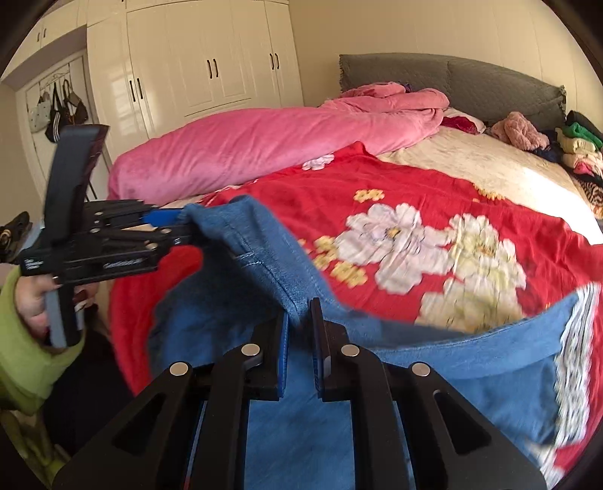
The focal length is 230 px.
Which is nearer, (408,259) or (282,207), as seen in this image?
(408,259)

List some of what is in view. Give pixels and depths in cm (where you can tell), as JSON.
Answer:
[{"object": "pale frayed hem", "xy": [573, 339]}, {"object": "pants", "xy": [480, 363], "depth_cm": 11.4}]

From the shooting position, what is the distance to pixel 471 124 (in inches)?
41.13

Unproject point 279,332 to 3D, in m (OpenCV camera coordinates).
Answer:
(-0.008, 0.035, 0.091)

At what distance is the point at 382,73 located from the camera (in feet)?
4.945

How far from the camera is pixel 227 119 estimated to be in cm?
52.1

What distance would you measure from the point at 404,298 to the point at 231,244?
0.184m

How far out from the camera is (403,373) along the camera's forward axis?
6.6 cm

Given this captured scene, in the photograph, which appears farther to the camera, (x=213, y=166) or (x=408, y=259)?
(x=213, y=166)

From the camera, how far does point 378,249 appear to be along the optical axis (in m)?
0.285

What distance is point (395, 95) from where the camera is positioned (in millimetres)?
1009

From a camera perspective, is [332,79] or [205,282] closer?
[205,282]

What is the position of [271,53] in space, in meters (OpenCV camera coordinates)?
(-0.309, -2.203, 1.920)

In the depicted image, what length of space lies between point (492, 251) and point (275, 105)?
8.908 feet

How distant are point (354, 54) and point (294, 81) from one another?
92.8 cm

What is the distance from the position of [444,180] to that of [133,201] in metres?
0.528

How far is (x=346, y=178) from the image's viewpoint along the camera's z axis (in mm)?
474

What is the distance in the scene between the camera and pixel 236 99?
6.484ft
